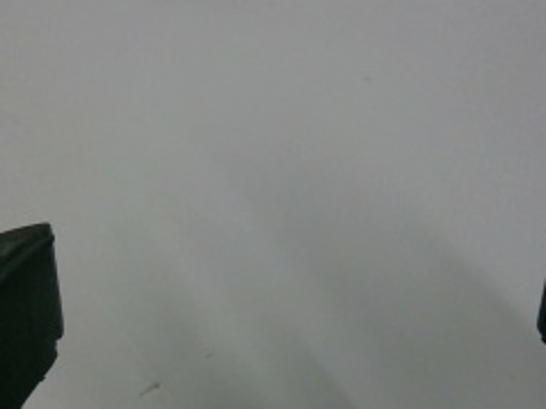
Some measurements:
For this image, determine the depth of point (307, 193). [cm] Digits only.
18.1
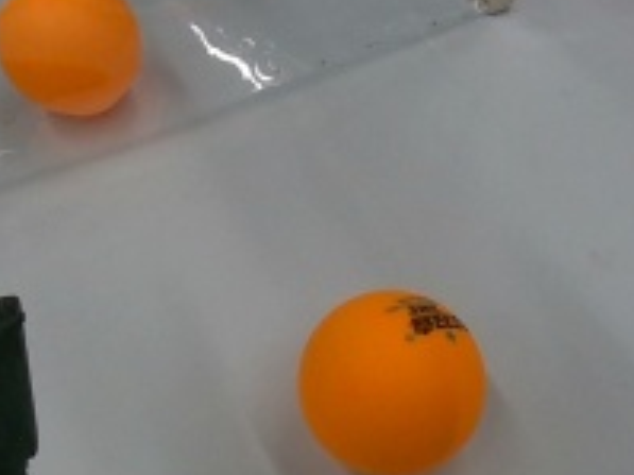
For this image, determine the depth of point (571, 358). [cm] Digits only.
17.4
